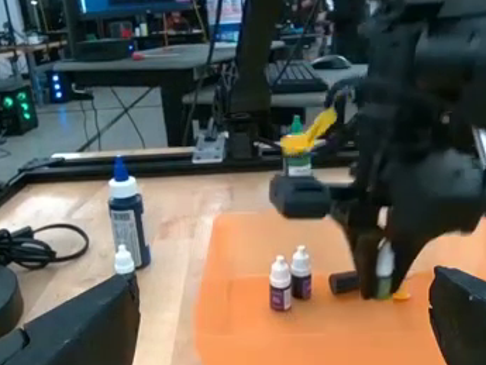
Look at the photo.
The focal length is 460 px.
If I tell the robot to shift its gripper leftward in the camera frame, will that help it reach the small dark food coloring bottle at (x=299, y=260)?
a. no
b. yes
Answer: a. no
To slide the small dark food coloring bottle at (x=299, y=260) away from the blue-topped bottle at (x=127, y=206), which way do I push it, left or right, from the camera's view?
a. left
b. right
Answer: b. right
